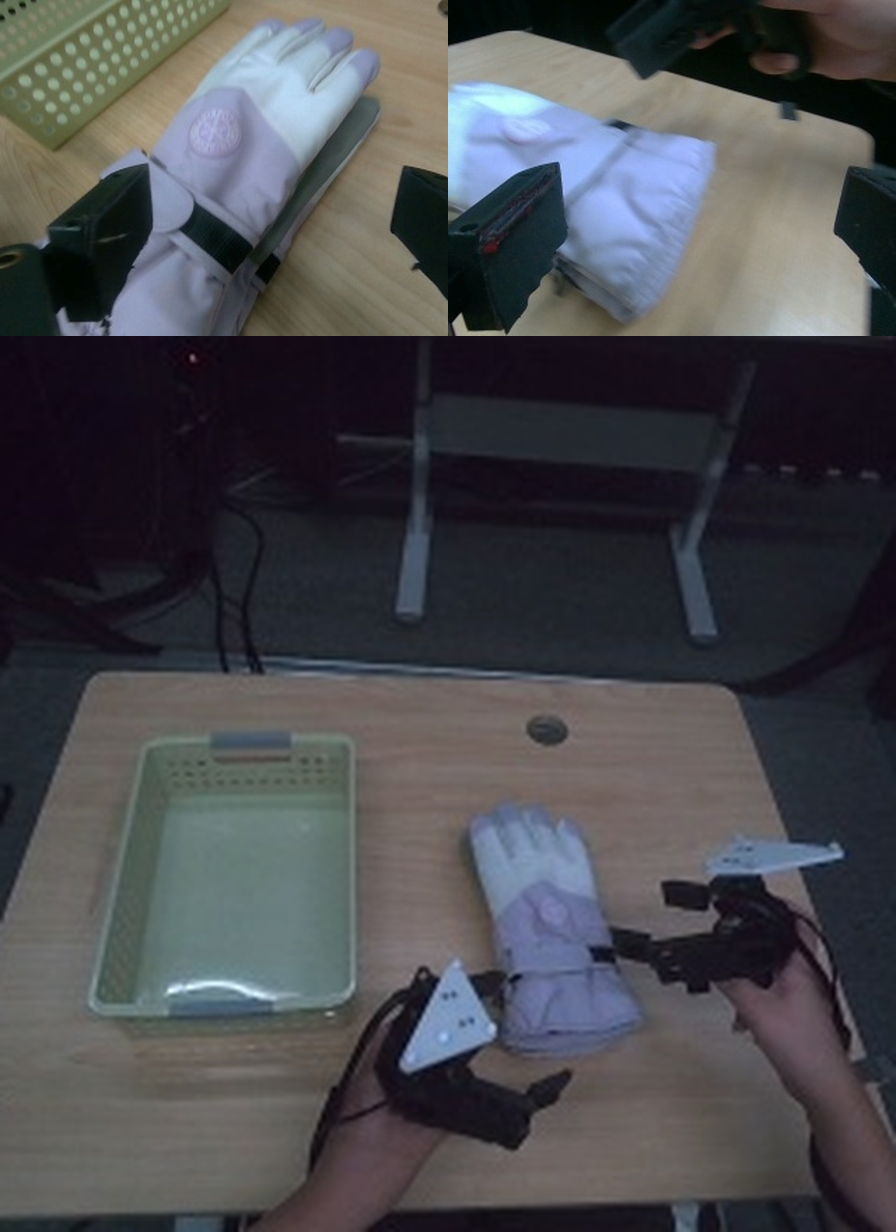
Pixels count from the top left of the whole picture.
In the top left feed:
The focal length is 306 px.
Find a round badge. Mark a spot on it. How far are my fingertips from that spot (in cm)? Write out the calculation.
Where the fingertips would meet: at (265, 185), depth ~ 11.2 cm
Round badge: at (214, 130), depth ~ 16.2 cm
Forward = object depth - fingertip depth = 16.2 - 11.2 = 5.0 cm
Right of the fingertips ~ -2.3 cm
Down from the fingertips ~ -2.6 cm
Total distance = sqrt(forward**2 + right**2 + down**2) = sqrt(5.0**2 + (-2.3)**2 + (-2.6)**2) = 6.1 cm
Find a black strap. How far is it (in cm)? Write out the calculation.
Position in the image: (216, 242)
Edge pixels: (190, 217), (243, 260)
Size in pixels = sqrt((243 - 190)**2 + (260 - 217)**2) = 68 px
True size ~ 3.1 cm
Distance = focal length * true size / size in pixels = 306 * 3.1 / 68 = 14.0 cm
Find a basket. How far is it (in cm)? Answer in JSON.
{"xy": [72, 63], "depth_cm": 26.2}
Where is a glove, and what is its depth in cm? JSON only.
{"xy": [254, 140], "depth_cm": 16.6}
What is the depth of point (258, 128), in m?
0.170
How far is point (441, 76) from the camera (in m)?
0.254
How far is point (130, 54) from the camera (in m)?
0.301
